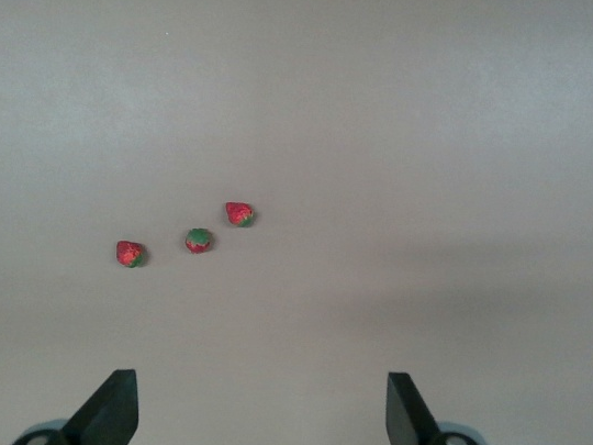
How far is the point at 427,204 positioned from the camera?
1.903 feet

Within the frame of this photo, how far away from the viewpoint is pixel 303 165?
567 millimetres

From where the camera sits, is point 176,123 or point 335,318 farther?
point 335,318

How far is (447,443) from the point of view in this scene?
0.344 ft

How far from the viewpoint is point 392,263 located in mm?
592

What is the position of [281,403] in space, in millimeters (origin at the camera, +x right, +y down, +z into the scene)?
(-22, 267, 621)

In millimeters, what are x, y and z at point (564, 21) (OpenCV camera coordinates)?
(346, -259, 546)

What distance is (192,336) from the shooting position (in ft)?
1.971

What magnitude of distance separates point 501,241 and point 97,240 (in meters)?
0.558

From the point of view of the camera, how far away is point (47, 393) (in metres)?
0.607

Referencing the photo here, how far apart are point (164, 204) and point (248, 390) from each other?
0.293m

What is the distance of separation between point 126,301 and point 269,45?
0.394 metres

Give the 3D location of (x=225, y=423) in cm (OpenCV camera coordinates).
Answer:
(-10.5, 29.8, 62.3)

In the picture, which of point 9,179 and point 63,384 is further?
point 63,384

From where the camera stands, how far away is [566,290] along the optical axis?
23.91 inches

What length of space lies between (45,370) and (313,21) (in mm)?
606

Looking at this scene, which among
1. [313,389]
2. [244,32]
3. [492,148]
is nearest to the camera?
[244,32]

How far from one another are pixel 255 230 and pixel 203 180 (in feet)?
0.313

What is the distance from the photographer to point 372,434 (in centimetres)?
63.4

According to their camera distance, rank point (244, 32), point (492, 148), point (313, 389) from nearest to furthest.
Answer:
point (244, 32), point (492, 148), point (313, 389)

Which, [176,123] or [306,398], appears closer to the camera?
[176,123]

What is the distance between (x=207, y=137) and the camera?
557mm

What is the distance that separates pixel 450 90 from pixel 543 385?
45.5 cm
